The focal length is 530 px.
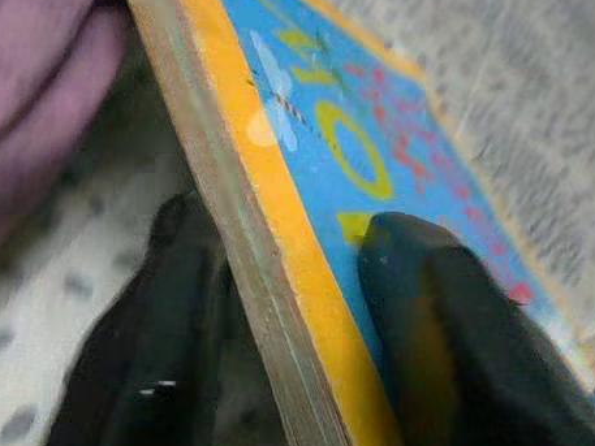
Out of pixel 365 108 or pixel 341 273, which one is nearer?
pixel 341 273

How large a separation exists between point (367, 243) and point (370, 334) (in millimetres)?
18

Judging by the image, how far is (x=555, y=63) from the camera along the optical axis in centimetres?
38.5

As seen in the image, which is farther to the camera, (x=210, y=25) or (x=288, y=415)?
(x=210, y=25)

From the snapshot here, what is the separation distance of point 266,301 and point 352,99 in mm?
94

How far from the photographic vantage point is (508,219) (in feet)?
0.82

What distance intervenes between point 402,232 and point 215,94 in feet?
0.14

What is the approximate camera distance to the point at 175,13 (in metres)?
0.10

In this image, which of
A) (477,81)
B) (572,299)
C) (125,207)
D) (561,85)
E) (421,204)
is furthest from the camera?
(561,85)

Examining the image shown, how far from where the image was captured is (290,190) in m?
0.10

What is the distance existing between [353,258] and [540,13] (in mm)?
411

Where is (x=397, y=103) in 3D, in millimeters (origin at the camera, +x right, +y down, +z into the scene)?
(41, -50, 218)

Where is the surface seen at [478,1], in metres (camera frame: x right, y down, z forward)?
(0.127, -0.155, 0.367)

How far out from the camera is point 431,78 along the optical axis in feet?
0.92

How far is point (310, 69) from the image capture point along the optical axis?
0.478 feet

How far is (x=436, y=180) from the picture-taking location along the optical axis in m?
0.19

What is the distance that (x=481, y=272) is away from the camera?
7.6 centimetres
